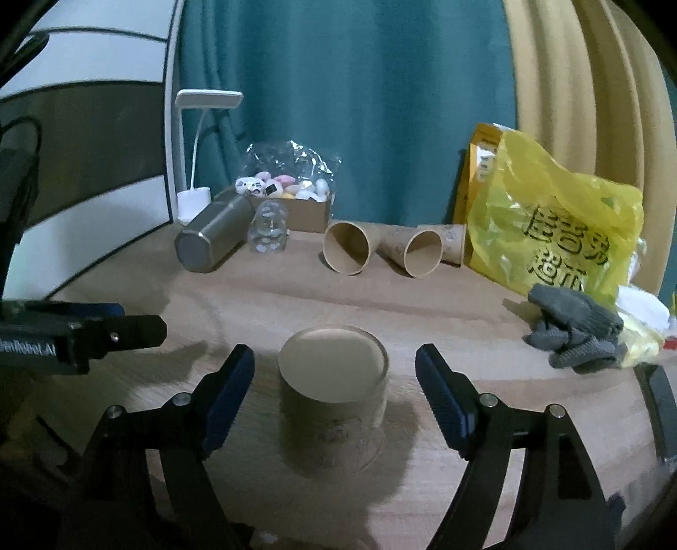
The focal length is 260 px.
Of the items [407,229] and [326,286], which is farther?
[407,229]

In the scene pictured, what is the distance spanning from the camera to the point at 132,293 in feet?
0.946

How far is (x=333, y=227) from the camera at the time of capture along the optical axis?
35.5 cm

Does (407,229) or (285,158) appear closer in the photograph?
(407,229)

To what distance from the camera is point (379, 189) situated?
577 mm

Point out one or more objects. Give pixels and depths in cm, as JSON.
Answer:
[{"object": "cardboard box", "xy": [295, 211], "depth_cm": 49.2}, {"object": "brown paper cup", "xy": [334, 393], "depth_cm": 10.0}, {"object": "yellow bag", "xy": [550, 224], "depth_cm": 29.5}, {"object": "white lamp", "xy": [195, 203], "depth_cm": 54.9}, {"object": "steel flask", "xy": [211, 241], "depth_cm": 32.4}, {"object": "wooden table", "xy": [444, 296], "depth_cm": 31.8}]

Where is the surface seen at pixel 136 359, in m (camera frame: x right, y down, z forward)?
(-0.194, 0.080, 0.191)

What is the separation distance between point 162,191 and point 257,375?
55.2 centimetres

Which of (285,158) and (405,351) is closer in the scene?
(405,351)

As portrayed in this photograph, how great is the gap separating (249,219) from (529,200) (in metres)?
0.467

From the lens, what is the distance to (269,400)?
0.587 ft

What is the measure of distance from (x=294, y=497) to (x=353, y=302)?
22.0 centimetres

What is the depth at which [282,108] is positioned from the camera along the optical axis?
0.490 meters

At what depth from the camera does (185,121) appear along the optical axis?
53.2cm

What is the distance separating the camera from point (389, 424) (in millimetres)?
163

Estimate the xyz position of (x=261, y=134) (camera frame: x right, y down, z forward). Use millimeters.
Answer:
(-174, -340, 535)

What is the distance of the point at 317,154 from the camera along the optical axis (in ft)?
1.719

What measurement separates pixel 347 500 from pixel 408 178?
0.565m
